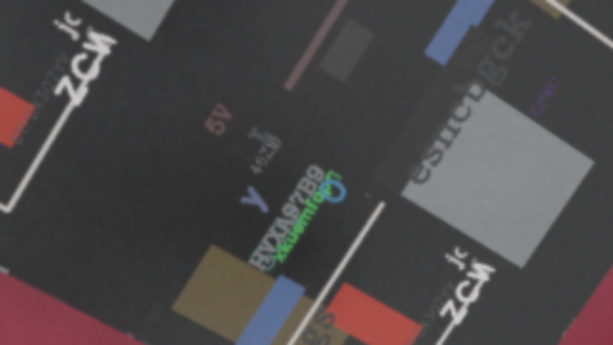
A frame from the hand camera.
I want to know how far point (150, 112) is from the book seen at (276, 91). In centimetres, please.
2.0 cm
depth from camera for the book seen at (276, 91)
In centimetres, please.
It's 16.1 cm away.
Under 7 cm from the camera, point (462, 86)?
No.
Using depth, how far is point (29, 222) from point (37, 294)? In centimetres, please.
The distance is about 2.0 cm.
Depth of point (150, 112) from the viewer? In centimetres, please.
Point (150, 112) sits about 15.9 cm away.
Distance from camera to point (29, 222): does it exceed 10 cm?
Yes.
